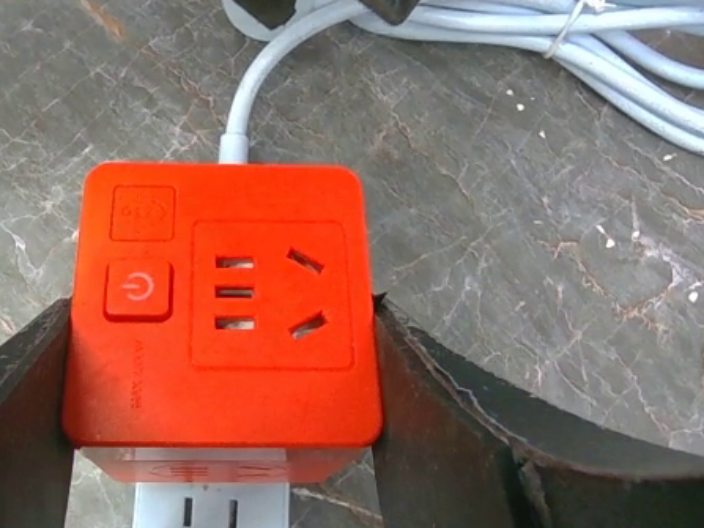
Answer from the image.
Between the point at (x=271, y=211) and the point at (x=635, y=197), the more distant from the lens is the point at (x=635, y=197).
The distance between the camera and the point at (x=689, y=122) comes out to twenty-six centimetres.
From the lens, the point at (x=466, y=207) is about twenty-six centimetres away.
The photo places the point at (x=309, y=295) at a depth of thirteen centimetres.
The segment joining the point at (x=210, y=328) and the point at (x=271, y=211) has a length of three centimetres.
Along the camera's viewing axis, the point at (x=210, y=328) is thirteen centimetres out.
The range from the camera to the point at (x=555, y=106) is twenty-eight centimetres.
